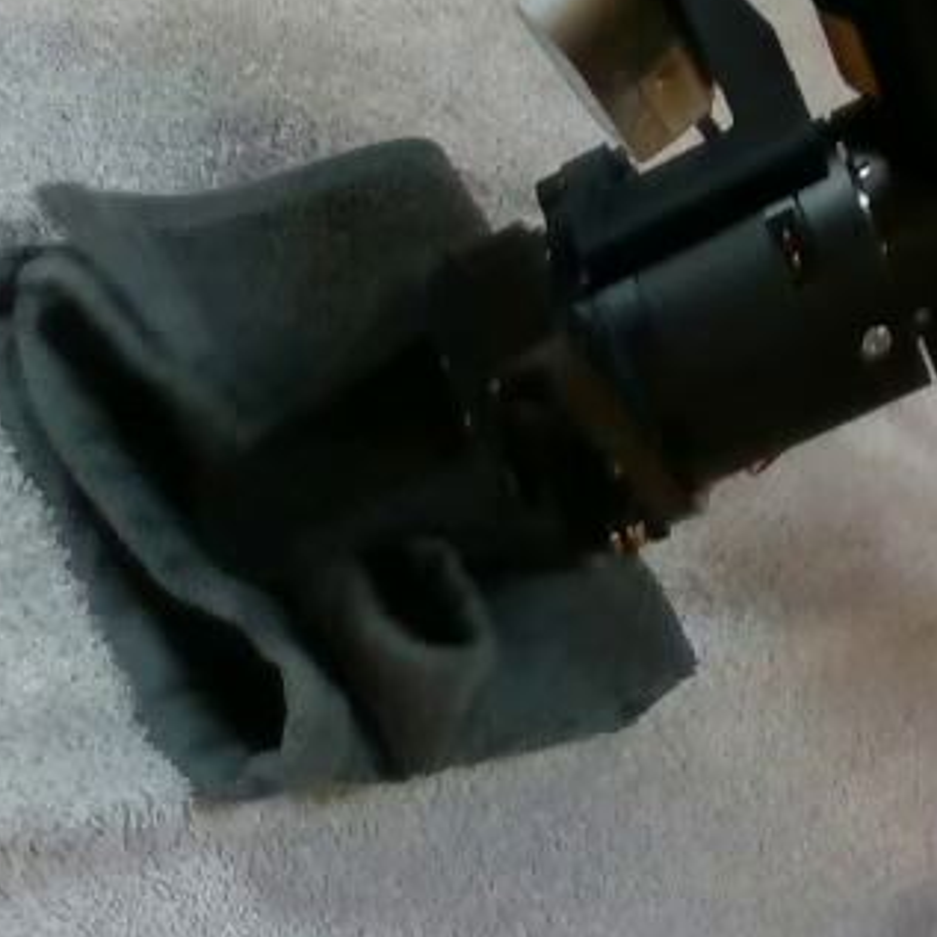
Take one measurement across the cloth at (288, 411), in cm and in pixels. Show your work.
Actual size ≈ 15.3 cm
Edge pixels: (186, 195), (455, 764)
Size in pixels = √((455 - 186)² + (764 - 195)²) = 629 px
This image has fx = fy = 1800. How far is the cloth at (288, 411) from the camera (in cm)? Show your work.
Depth = focal length · actual size / size in pixels = 1800 · 15.3 / 629 = 43.8 cm
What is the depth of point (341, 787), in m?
0.42
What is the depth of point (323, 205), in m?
0.45
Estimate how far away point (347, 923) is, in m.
0.41
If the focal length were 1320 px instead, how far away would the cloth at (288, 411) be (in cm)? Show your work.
Depth = focal length · actual size / size in pixels = 1320 · 15.3 / 629 = 32.1 cm
